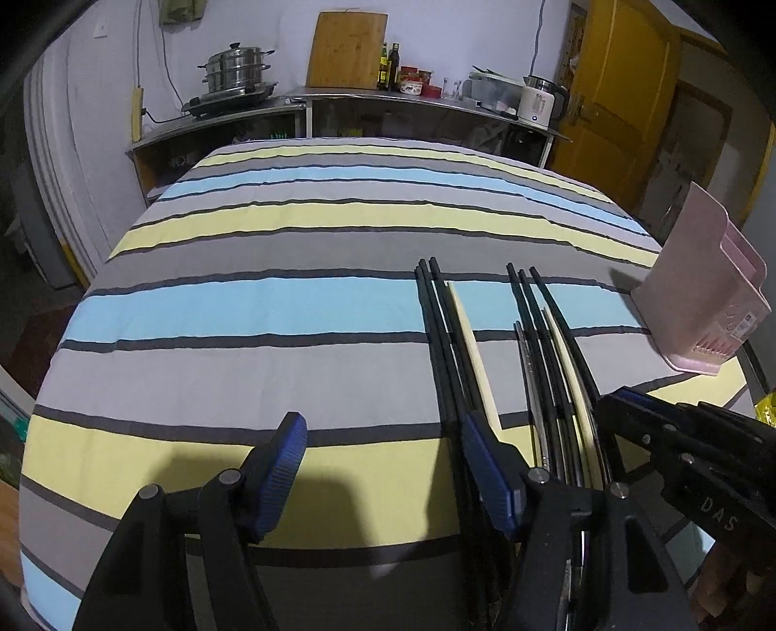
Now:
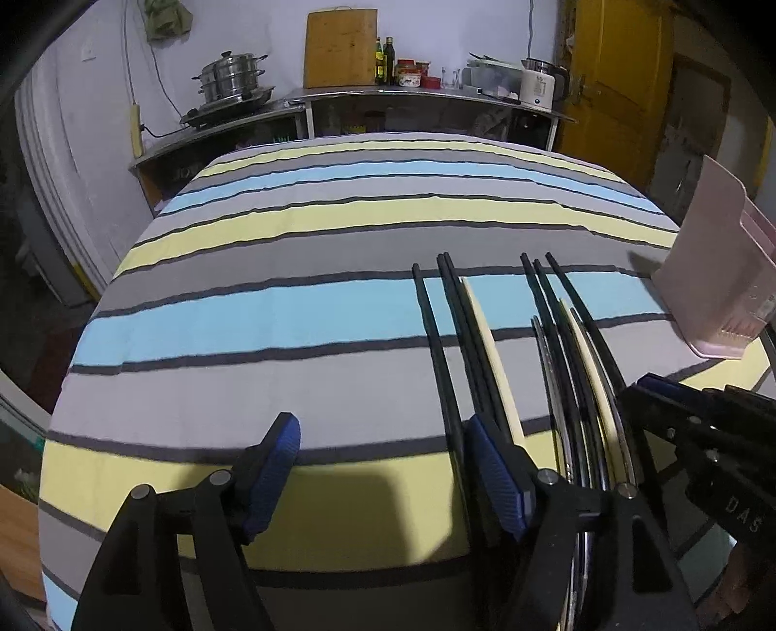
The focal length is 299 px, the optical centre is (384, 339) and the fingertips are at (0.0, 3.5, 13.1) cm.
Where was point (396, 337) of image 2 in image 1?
[388, 331]
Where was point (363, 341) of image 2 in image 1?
[357, 333]
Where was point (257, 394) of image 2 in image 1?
[253, 378]
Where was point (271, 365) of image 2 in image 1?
[268, 351]
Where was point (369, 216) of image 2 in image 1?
[365, 217]
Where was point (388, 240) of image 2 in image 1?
[382, 242]
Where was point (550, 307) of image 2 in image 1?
[532, 313]
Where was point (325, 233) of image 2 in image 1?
[323, 230]
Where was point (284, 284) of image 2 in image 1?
[282, 275]
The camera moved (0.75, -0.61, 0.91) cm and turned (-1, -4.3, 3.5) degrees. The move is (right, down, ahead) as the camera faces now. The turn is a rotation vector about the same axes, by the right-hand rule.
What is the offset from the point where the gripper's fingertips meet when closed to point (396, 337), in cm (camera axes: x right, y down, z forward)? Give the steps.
In image 1: (388, 331)
Lens distortion: small
Without the rotation = (388, 331) rotated by (1, 4.3, -3.5) degrees = (410, 325)
Disparity in x = 410 − 396 = 14 px
Pixels from centre = 410 − 384 = 26 px
Depth = (focal length × move right − pixels from centre × move ahead) ÷ disparity = (299 × 0.75 − 26 × 0.91) ÷ 14 = (224.25 − 23.66) ÷ 14 = 200.59 ÷ 14 = 14.3 cm
Right of the camera = (x − centre x) × depth ÷ focal length = (396 − 384) × 14.3 ÷ 299 = 0.6 cm
Down from the camera = (y − centre y) × depth ÷ focal length = (337 − 339) × 14.3 ÷ 299 = -0.1 cm
From the fingertips = (right, down, depth) − fingertips = (0.6, -0.1, 14.3) − (0.0, 3.5, 13.1) = (0.6, -3.6, 1.2) cm
If I closed now, would that point be between the fingertips? no
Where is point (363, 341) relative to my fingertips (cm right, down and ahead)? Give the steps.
In image 1: (357, 333)
Lens distortion: small
Without the rotation = (357, 333) rotated by (1, 4.3, -3.5) degrees = (379, 329)
Disparity in x = 379 − 363 = 16 px
Pixels from centre = 379 − 384 = -5 px
Depth = (focal length × move right − pixels from centre × move ahead) ÷ disparity = (299 × 0.75 − (-5) × 0.91) ÷ 16 = (224.25 − (-4.55)) ÷ 16 = 228.8 ÷ 16 = 14.3 cm
Right of the camera = (x − centre x) × depth ÷ focal length = (363 − 384) × 14.3 ÷ 299 = -1.0 cm
Down from the camera = (y − centre y) × depth ÷ focal length = (341 − 339) × 14.3 ÷ 299 = 0.1 cm
From the fingertips = (right, down, depth) − fingertips = (-1.0, 0.1, 14.3) − (0.0, 3.5, 13.1) = (-1.0, -3.4, 1.2) cm
If I closed now, would that point be between the fingertips? no
